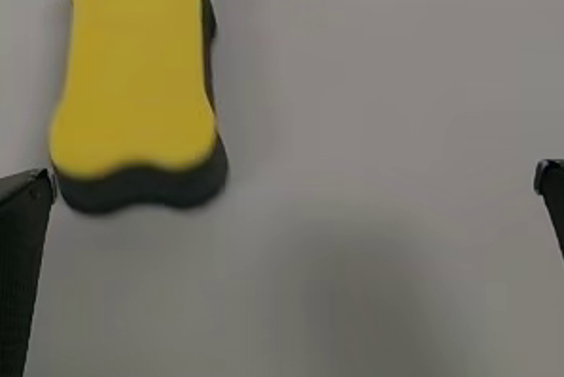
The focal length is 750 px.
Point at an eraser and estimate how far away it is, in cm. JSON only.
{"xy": [135, 82], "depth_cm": 17.1}
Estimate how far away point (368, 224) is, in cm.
16.5
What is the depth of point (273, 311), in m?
0.153
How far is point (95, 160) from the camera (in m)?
0.159
